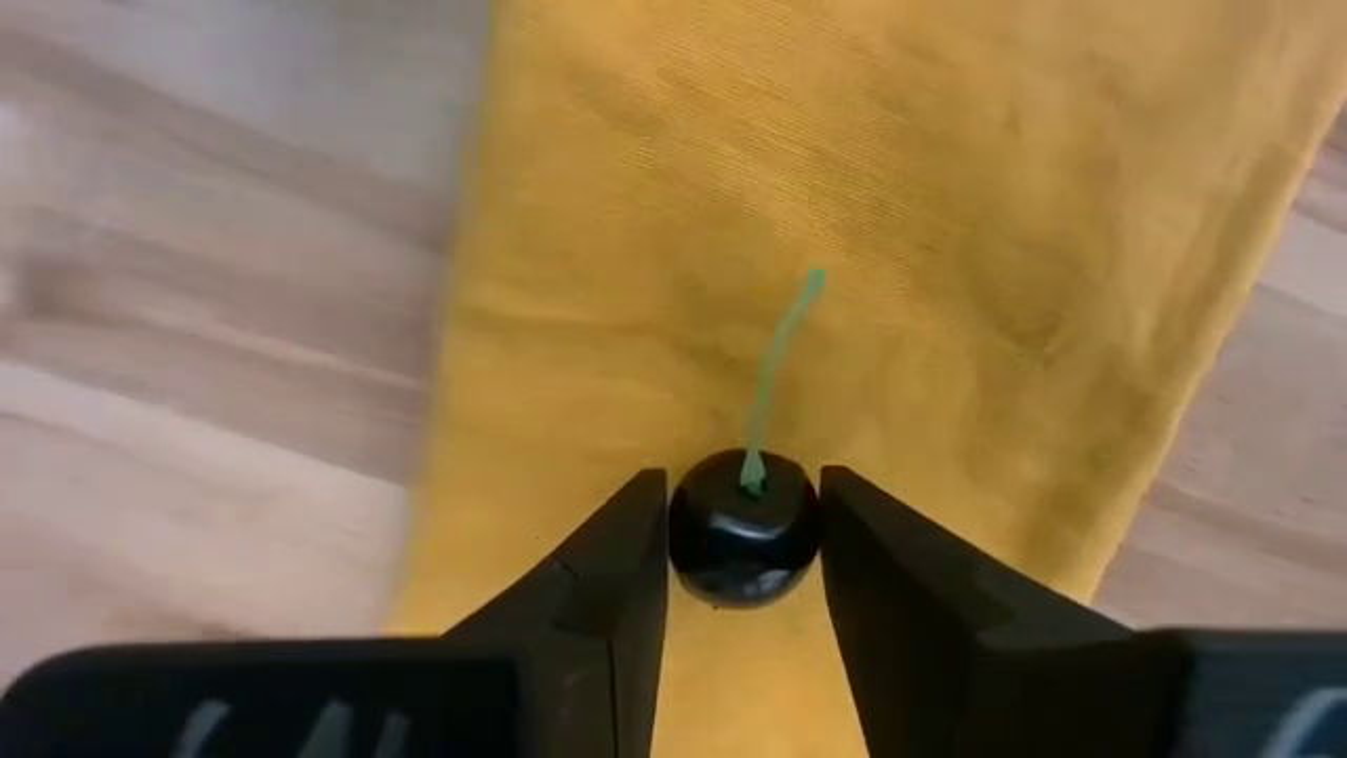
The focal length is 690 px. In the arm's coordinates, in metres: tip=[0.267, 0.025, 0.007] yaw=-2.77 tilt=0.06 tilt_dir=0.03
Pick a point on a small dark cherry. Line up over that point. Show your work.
Small dark cherry: at (741, 533)
Where the gripper would land: (753, 498)
Offset right in the picture ≈ -0.001 m
Offset up in the picture ≈ -0.001 m
Picture right, in the arm's axes = (cos(yaw), sin(yaw)) = (cos(-2.77), sin(-2.77)) = (-0.932, -0.363)
Picture up, in the arm's axes = (-sin(yaw), cos(yaw)) = (0.363, -0.932)
Move = offset right · picture right + offset up · picture up = -0.001 · (-0.932, -0.363) + (-0.001) · (0.363, -0.932) = (0.001, 0.001) m
Goal = tip + move = (0.267, 0.025) + (0.001, 0.001) = (0.268, 0.026) m
Distance to move = √(0.001² + 0.001²) = 0.001 m
Lined up to begin with (within 0.02 m)? 0.001 < 0.02, so yes
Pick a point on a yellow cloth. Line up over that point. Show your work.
Yellow cloth: at (885, 251)
Where the gripper would land: (753, 498)
Offset right in the picture ≈ 0.020 m
Offset up in the picture ≈ 0.037 m
Picture right, in the arm's axes = (cos(yaw), sin(yaw)) = (cos(-2.77), sin(-2.77)) = (-0.932, -0.363)
Picture up, in the arm's axes = (-sin(yaw), cos(yaw)) = (0.363, -0.932)
Move = offset right · picture right + offset up · picture up = 0.020 · (-0.932, -0.363) + 0.037 · (0.363, -0.932) = (-0.005, -0.042) m
Goal = tip + move = (0.267, 0.025) + (-0.005, -0.042) = (0.262, -0.017) m
Distance to move = √((-0.005)² + (-0.042)²) = 0.042 m
Lined up to begin with (within 0.02 m)? 0.042 ≥ 0.02, so no
